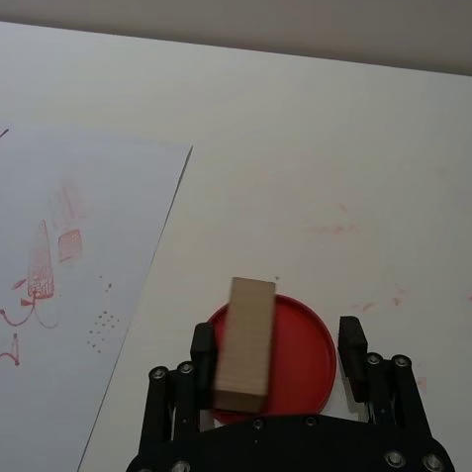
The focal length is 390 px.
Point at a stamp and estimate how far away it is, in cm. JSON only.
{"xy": [247, 342], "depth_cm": 15.9}
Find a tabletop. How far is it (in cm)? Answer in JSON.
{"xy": [406, 236], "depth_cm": 22.5}
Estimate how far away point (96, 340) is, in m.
0.188
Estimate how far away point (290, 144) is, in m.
0.256
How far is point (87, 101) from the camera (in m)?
0.264
